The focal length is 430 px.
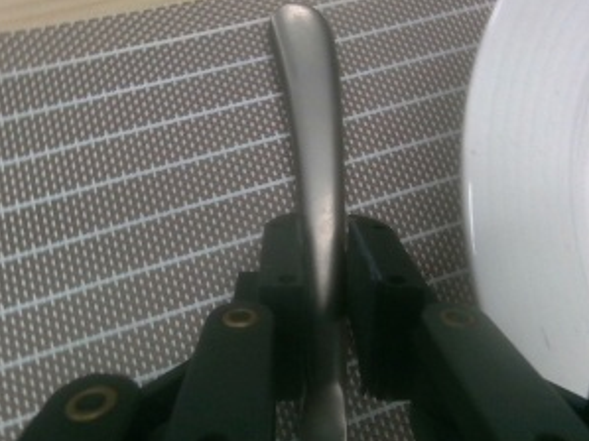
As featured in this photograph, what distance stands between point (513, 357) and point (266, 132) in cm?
7.9

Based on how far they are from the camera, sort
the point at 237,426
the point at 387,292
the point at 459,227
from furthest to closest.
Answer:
the point at 459,227
the point at 387,292
the point at 237,426

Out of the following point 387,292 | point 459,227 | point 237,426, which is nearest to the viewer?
point 237,426

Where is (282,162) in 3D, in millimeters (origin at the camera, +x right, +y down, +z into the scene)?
(-3, -15, 107)

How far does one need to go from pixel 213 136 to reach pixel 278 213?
1.26 inches

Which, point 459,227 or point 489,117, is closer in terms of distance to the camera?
point 489,117

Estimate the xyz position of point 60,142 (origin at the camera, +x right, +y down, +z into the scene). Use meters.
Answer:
(-0.062, -0.021, 0.112)

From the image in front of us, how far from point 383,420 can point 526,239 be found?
0.153 ft

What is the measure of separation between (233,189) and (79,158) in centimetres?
4.1

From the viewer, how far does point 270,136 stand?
0.376 feet

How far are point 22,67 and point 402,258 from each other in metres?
0.112

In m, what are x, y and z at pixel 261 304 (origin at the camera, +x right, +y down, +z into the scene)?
(-0.006, 0.015, 0.075)

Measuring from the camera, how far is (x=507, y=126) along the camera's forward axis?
8.9cm

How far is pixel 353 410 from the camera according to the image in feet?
0.289

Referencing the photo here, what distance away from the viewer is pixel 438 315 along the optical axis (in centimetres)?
7.1

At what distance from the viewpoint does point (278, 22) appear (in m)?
0.111

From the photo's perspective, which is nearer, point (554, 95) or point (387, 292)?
point (387, 292)

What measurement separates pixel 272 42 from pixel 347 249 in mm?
60

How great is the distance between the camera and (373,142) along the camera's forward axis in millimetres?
120

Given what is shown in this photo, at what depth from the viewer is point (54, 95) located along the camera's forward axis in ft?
0.376

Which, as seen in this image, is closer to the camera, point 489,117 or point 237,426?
point 237,426

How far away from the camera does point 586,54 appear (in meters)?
0.101

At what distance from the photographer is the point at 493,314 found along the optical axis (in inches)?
2.97
